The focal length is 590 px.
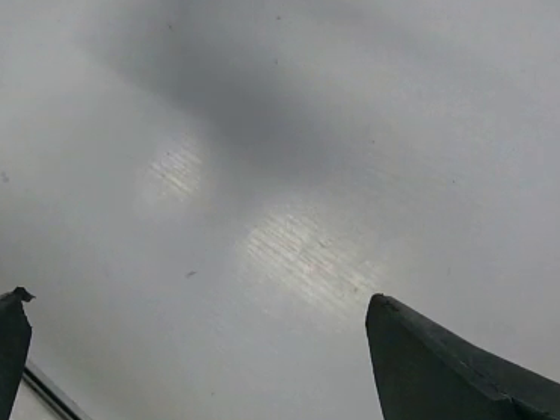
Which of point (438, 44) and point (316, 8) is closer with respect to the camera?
point (438, 44)

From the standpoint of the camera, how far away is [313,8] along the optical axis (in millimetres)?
395

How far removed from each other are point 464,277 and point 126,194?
21.3cm

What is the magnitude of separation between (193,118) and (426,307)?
18.7 centimetres

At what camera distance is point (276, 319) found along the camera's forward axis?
0.342m

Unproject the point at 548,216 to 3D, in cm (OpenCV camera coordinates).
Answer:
(14.2, 0.4, 32.9)

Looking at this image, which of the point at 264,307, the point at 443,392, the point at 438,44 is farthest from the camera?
the point at 438,44

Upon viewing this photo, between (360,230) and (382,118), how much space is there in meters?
0.070

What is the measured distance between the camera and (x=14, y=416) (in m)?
0.354

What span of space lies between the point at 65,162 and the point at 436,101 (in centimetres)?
24.6

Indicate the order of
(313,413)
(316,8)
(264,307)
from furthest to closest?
1. (316,8)
2. (264,307)
3. (313,413)

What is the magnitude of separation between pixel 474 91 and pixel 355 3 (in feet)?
0.314

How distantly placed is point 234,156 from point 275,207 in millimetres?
44

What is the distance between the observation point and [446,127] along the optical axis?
0.354 m

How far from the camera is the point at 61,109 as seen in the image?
0.415 meters

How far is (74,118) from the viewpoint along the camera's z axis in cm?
41.1

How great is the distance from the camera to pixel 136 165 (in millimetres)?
390

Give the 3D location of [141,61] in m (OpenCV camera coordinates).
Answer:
(-0.098, -0.104, 0.412)

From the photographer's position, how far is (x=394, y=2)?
38.4 cm

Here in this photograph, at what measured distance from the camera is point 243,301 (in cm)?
35.0

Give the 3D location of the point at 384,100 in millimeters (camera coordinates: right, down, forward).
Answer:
(62, -65, 367)

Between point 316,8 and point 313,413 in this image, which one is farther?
point 316,8

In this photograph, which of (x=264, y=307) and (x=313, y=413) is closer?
(x=313, y=413)
